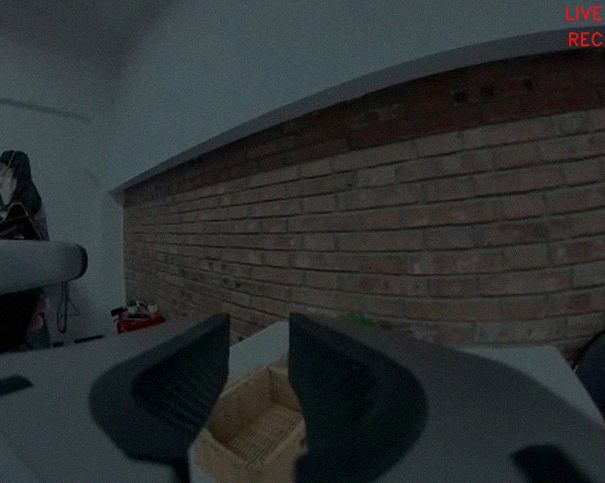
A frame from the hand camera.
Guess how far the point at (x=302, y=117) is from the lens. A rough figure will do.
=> 27 in or so.
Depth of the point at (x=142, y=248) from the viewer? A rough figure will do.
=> 55 in.
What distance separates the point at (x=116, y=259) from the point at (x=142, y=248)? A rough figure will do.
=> Just about 20 in.
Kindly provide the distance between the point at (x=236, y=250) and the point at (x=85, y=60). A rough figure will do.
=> Somewhere around 95 in.
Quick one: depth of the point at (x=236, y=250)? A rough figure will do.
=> Maybe 36 in.
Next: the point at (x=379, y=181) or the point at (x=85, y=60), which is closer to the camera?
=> The point at (x=379, y=181) is the nearer one.
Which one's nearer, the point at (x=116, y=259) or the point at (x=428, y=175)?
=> The point at (x=428, y=175) is nearer.
